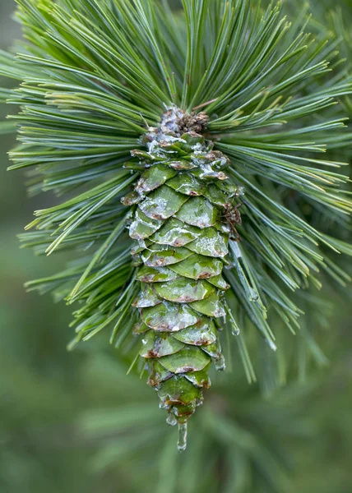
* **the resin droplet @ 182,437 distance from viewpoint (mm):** 282
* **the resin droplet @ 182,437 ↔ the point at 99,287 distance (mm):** 65
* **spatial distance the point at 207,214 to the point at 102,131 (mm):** 55
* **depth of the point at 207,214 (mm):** 275
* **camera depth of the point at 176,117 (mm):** 291
